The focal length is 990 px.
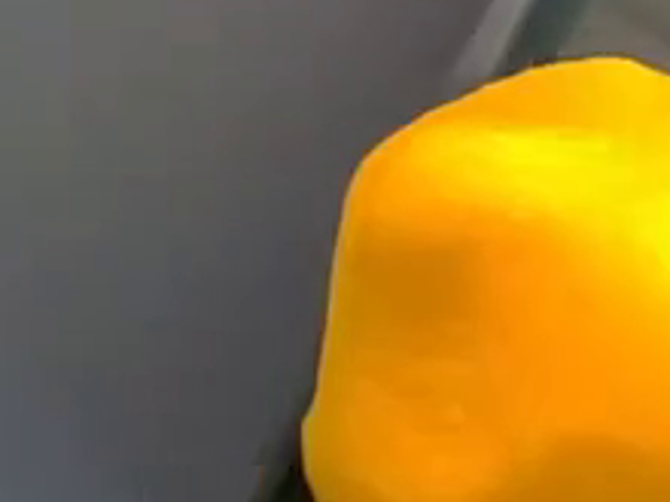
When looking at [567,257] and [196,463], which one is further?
[196,463]

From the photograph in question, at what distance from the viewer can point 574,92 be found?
0.08 metres

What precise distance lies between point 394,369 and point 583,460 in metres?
0.02

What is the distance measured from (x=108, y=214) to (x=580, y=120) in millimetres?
92

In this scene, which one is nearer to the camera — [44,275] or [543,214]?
[543,214]

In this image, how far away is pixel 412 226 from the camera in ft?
0.24

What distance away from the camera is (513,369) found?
2.75 inches

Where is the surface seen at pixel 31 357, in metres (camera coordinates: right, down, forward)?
(-0.043, 0.016, 0.153)

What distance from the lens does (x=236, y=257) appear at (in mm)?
153

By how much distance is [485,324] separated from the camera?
0.234ft

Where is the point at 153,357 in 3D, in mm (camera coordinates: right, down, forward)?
(-26, 16, 153)

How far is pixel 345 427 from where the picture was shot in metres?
0.08

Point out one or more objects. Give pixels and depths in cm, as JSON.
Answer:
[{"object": "yellow lemon", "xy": [634, 421], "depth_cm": 6.6}]

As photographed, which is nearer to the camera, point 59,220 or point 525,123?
point 525,123

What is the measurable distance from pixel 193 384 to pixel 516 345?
91 mm

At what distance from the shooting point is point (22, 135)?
15.1 cm

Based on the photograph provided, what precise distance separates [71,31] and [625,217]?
0.338 ft

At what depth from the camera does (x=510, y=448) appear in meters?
0.07
